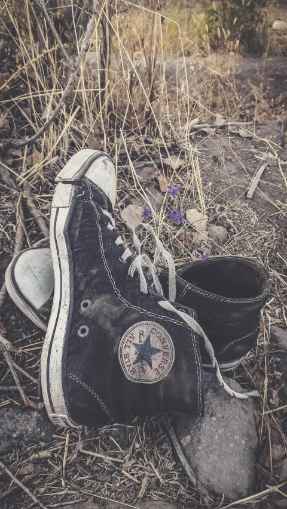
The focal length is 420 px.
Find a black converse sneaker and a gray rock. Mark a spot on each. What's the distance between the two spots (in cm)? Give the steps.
Black converse sneaker: pixel (110, 315), depth ≈ 42.2 cm
Gray rock: pixel (221, 441), depth ≈ 40.4 cm
Gap in the image plane ≈ 15.9 cm
Depth gap = 42.2 - 40.4 = 1.8 cm
Total distance = √(gap in the image plane² + depth gap²) = √(15.9² + 1.8²) = 16.0 cm
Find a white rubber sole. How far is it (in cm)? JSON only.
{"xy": [62, 288], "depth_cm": 44.5}
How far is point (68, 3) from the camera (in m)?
0.582
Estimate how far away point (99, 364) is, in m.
0.403
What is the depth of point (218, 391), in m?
0.431
